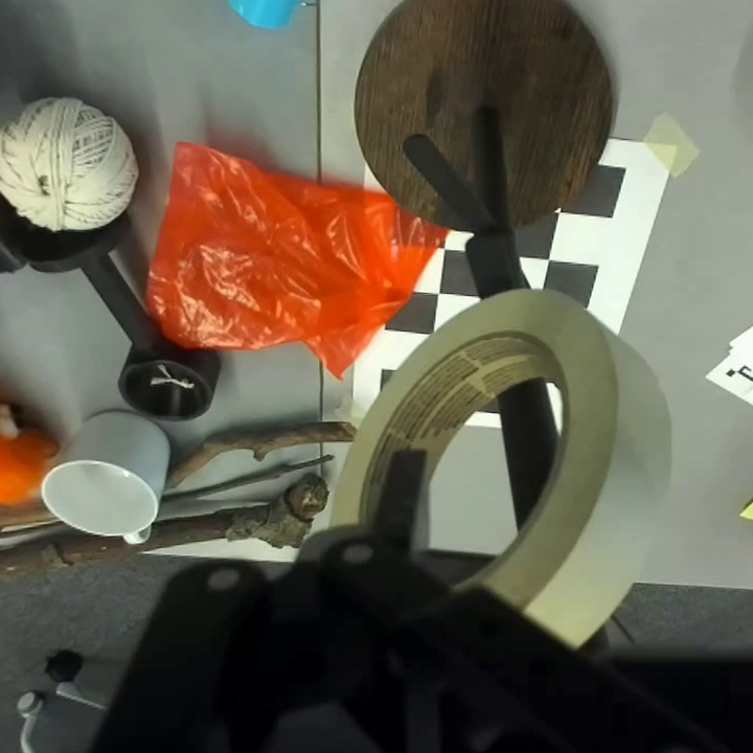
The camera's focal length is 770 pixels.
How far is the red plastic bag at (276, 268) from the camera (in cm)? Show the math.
Actual size ≈ 18.3 cm
Opposite edges: (158, 236), (404, 303)
Size in pixels = √((404 − 158)² + (303 − 236)²) = 255 px
Distance from the camera = focal length × actual size / size in pixels = 770 × 18.3 / 255 = 55.3 cm
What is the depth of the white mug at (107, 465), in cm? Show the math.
Actual size ≈ 10.8 cm
Opposite edges: (90, 533), (122, 412)
Size in pixels = √((122 − 90)² + (533 − 412)²) = 125 px
Distance from the camera = focal length × actual size / size in pixels = 770 × 10.8 / 125 = 66.5 cm
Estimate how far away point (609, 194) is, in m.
0.57
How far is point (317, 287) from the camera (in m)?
0.57
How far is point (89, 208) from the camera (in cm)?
48.7
